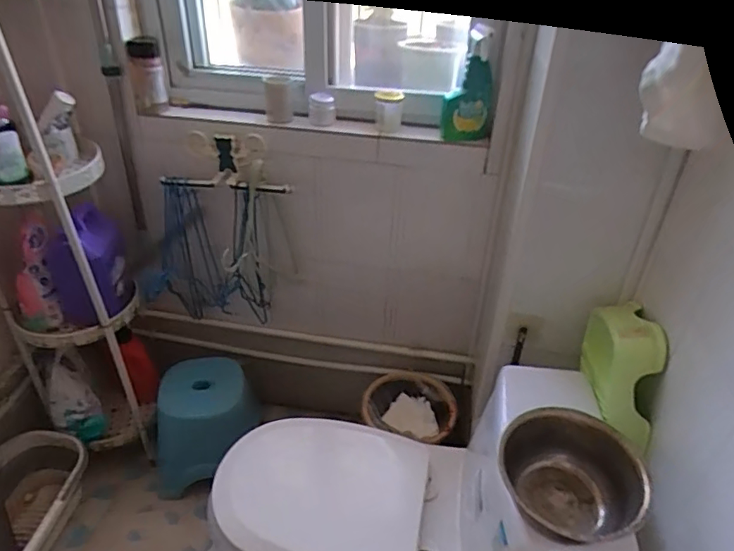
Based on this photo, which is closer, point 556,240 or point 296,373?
point 556,240

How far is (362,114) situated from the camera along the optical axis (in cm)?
119.9

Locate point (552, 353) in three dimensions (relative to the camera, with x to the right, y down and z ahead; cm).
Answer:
(40.2, 16.9, 115.8)

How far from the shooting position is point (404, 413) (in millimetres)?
1459

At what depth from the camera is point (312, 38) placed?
4.055 ft

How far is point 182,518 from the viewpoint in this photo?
144.2cm

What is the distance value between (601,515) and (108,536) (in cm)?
126.0

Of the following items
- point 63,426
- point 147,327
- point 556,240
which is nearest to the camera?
point 556,240

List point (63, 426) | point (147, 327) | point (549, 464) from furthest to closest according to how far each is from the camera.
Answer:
1. point (147, 327)
2. point (63, 426)
3. point (549, 464)

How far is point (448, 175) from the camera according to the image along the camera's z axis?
126.6 centimetres

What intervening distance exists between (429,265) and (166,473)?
37.68 inches

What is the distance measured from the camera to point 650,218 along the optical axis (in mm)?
968

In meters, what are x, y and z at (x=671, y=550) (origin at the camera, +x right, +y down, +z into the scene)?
(0.465, 0.420, 0.816)

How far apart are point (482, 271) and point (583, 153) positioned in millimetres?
479

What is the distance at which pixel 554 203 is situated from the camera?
3.276 feet

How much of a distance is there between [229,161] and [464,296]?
67.9 cm

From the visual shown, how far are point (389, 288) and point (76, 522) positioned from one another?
3.464 feet

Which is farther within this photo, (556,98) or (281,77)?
(281,77)

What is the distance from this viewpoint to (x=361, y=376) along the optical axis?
1.653 meters

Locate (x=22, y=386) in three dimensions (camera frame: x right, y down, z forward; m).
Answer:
(-0.930, 0.299, 1.442)

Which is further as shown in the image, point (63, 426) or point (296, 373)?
point (296, 373)

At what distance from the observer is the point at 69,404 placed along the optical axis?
1444 millimetres

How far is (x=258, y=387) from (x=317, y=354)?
10.42 inches
